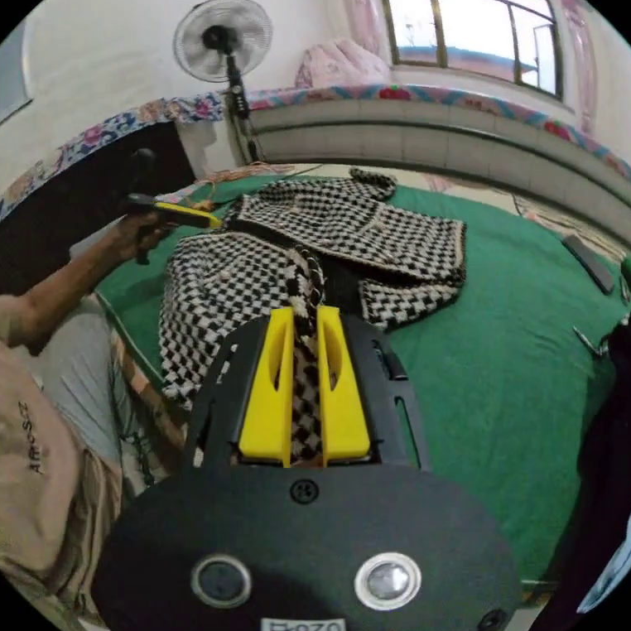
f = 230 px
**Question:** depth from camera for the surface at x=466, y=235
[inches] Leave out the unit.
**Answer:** 16.5

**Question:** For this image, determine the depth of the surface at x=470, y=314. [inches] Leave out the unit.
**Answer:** 11.8

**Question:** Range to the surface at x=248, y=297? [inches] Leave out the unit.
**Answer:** 15.0

